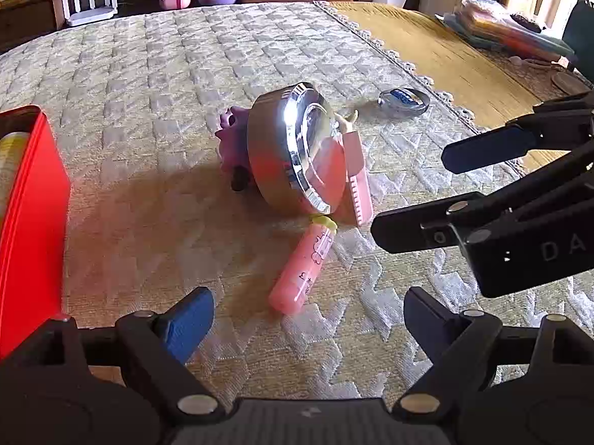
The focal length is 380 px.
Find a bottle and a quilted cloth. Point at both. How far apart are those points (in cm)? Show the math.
Bottle: pixel (300, 272), depth ~ 18.2 cm
Quilted cloth: pixel (131, 94), depth ~ 31.3 cm
Difference across the image ~ 20.8 cm
Depth difference = 31.3 - 18.2 = 13.1 cm
Distance = sqrt(difference across the image**2 + depth difference**2) = sqrt(20.8**2 + 13.1**2) = 24.6 cm
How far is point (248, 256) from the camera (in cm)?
20.3
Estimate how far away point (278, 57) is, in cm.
38.8
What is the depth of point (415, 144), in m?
0.297
